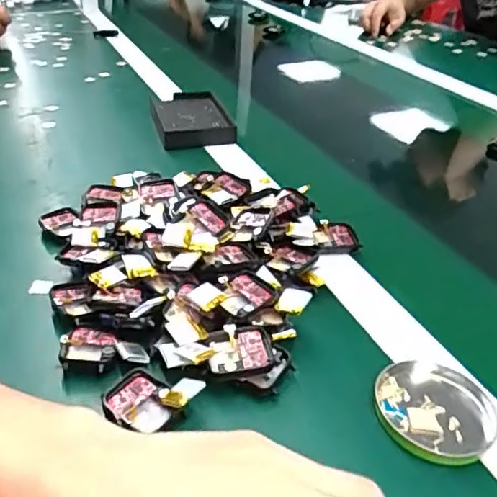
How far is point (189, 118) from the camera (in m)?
0.702
